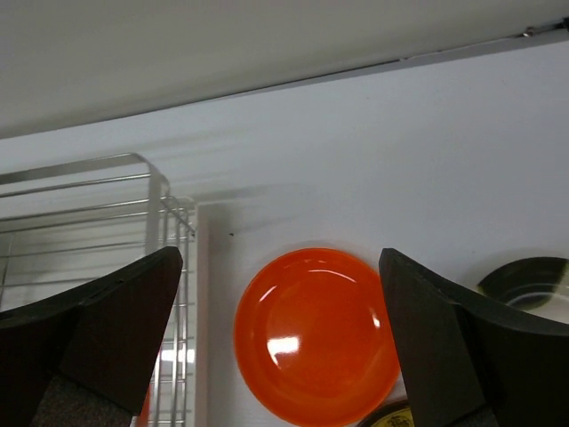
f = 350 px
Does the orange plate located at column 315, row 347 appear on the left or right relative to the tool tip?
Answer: right
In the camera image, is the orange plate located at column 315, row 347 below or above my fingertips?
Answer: below
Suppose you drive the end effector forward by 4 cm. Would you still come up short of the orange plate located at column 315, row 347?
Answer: no
